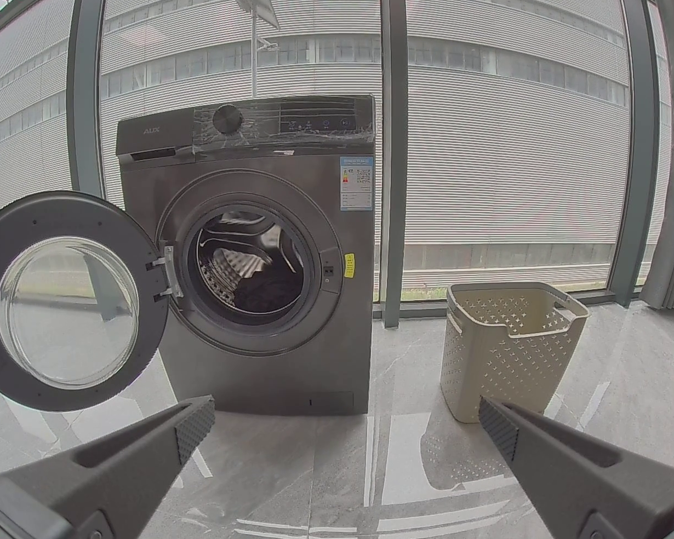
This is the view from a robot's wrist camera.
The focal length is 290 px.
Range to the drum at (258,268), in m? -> 0.656 metres
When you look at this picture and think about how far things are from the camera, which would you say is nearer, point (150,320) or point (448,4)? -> point (150,320)
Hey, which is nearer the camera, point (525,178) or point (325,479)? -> point (325,479)
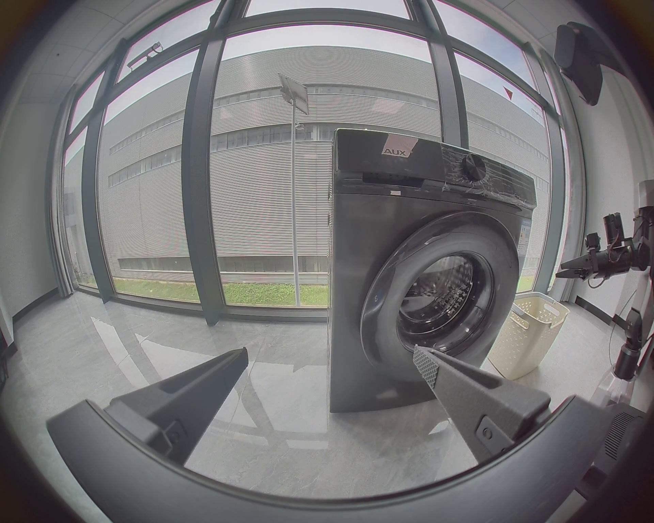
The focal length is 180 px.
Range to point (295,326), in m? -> 1.042 metres
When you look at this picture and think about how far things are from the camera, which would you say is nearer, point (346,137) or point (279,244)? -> point (346,137)
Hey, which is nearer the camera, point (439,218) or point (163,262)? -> point (439,218)
